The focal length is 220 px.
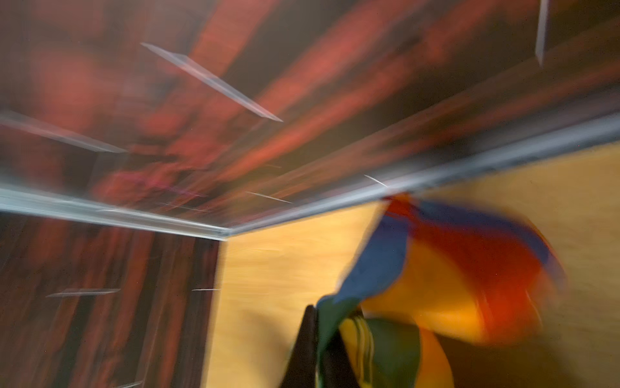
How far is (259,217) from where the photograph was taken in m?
0.679

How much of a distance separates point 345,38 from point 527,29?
137 mm

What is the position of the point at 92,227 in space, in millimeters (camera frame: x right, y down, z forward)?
(-644, 97, 625)

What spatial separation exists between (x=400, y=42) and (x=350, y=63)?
0.040 metres

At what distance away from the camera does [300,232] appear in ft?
1.789

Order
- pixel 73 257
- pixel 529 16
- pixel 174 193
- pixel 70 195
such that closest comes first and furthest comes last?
pixel 529 16
pixel 174 193
pixel 70 195
pixel 73 257

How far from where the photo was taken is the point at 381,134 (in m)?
0.282

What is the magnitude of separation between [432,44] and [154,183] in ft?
1.581

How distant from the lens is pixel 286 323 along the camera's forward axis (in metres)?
0.501

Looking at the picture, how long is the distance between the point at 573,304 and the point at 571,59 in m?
0.236

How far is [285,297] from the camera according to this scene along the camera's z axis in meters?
0.526

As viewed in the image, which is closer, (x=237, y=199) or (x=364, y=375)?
(x=364, y=375)

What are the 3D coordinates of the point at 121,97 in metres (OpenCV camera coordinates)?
(-0.192, -0.087, 0.214)

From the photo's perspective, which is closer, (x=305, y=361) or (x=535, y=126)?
(x=305, y=361)

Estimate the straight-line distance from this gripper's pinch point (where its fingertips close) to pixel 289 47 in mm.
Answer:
175

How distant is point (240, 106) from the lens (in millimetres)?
228

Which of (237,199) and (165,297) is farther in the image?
(165,297)

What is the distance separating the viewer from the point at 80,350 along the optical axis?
55.7cm

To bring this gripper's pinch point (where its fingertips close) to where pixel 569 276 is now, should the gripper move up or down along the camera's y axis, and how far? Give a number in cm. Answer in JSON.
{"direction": "down", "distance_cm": 3.9}

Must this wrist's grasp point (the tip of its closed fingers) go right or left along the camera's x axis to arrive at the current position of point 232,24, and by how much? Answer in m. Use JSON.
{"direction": "left", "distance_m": 0.058}

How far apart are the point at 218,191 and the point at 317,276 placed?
27.5 centimetres

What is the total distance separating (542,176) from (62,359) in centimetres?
103.1

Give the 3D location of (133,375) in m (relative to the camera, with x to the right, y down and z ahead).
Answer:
(-0.521, 0.489, 0.619)

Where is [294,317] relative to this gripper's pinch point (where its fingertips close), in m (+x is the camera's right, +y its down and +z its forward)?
(-0.046, 0.215, 0.394)

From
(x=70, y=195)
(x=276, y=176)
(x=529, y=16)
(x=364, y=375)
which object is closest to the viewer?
(x=364, y=375)

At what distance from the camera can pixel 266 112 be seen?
0.237m

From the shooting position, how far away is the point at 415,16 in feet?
0.501
